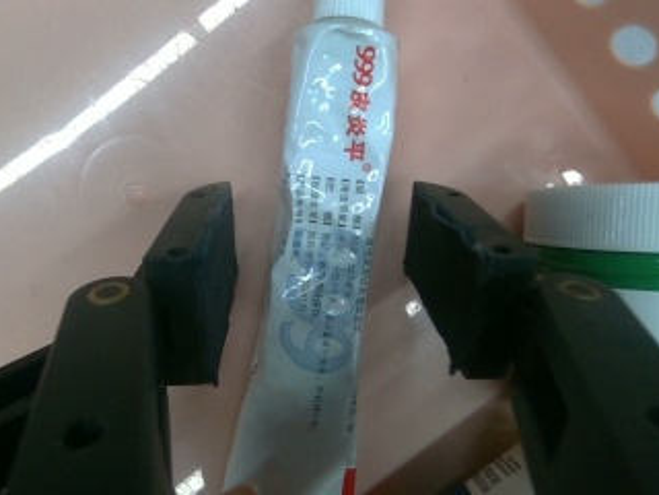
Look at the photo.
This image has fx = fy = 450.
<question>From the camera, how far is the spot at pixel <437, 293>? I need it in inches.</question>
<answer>~3.4 inches</answer>
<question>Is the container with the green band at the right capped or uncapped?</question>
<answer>It is capped with a white ridged lid.</answer>
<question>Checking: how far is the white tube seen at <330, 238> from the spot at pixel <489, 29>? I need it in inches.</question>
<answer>~2.5 inches</answer>
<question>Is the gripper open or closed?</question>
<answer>Open</answer>
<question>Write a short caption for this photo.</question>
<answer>A white ointment-style tube with red and dark printing lies on a shiny pinkish surface between two black gripper fingers.</answer>
